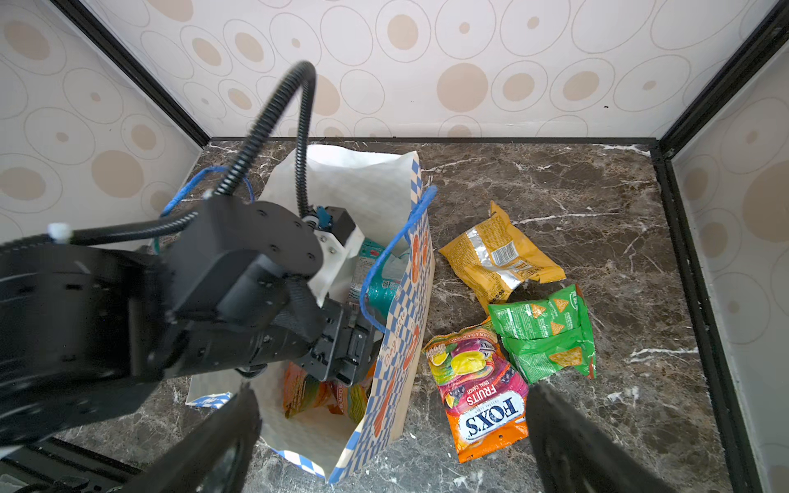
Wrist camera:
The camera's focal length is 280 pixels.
Along the line the hand is pointing, how far ahead of the fingertips does the paper bag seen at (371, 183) lie in cm? A rough figure will do. Number only.
Answer:
28
Which side would I find the paper bag on relative to my fingers, left or right?
Answer:
left
